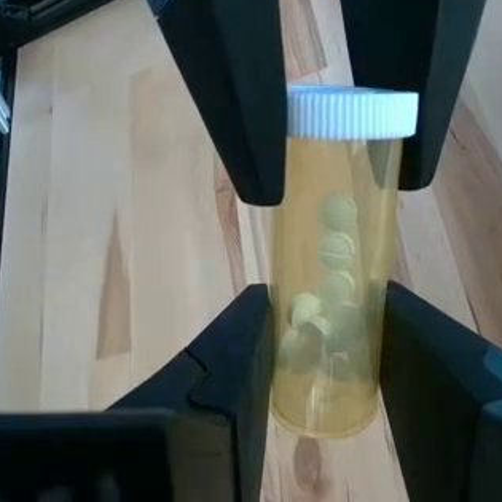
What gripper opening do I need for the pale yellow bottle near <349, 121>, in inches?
~0.8 in
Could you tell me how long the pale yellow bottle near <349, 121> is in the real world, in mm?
~60 mm
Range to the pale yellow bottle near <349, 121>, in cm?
~7.9 cm
